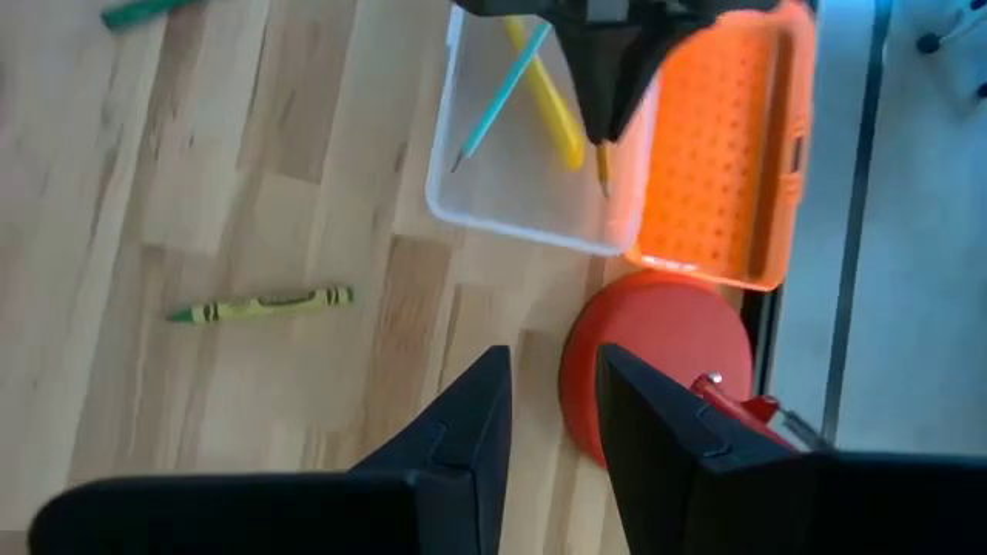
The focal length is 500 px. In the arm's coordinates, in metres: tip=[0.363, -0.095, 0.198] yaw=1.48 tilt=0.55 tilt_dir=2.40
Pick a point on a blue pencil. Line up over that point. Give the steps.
Blue pencil: at (540, 36)
Spot straight below the gripper: (405, 333)
Offset right in the image ~ 0.079 m
Offset up in the image ~ 0.189 m
Image right, in the arm's axes = (cos(yaw), sin(yaw)) = (cos(1.48), sin(1.48)) = (0.091, 0.996)
Image up, in the arm's axes = (-sin(yaw), cos(yaw)) = (-0.996, 0.091)
Move = offset right * image right + offset up * image up = 0.079 * (0.091, 0.996) + 0.189 * (-0.996, 0.091) = (-0.181, 0.096) m
Goal = tip + move = (0.363, -0.095) + (-0.181, 0.096) = (0.182, 0.001) m
Distance to move = sqrt((-0.181)**2 + 0.096**2) = 0.205 m
Already lined up (within 0.02 m)? 0.205 >= 0.02, so no
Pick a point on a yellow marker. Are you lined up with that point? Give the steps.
Yellow marker: at (333, 295)
Spot straight below the gripper: (405, 333)
Offset right in the image ~ -0.041 m
Offset up in the image ~ 0.021 m
Image right, in the arm's axes = (cos(yaw), sin(yaw)) = (cos(1.48), sin(1.48)) = (0.091, 0.996)
Image up, in the arm's axes = (-sin(yaw), cos(yaw)) = (-0.996, 0.091)
Move = offset right * image right + offset up * image up = -0.041 * (0.091, 0.996) + 0.021 * (-0.996, 0.091) = (-0.025, -0.039) m
Goal = tip + move = (0.363, -0.095) + (-0.025, -0.039) = (0.338, -0.134) m
Distance to move = sqrt((-0.025)**2 + (-0.039)**2) = 0.046 m
Lined up (within 0.02 m)? 0.046 >= 0.02, so no
